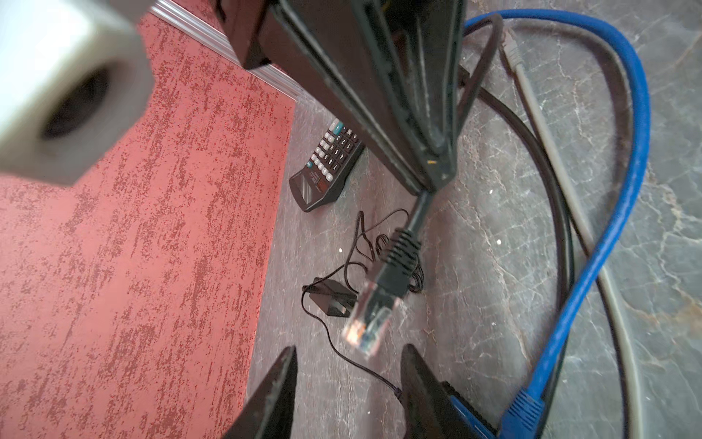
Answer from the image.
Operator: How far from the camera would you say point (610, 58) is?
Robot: Maybe 15.6 centimeters.
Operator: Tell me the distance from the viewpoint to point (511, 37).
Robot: Estimated at 20.4 centimeters.
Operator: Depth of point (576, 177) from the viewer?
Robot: Around 15.4 centimeters.
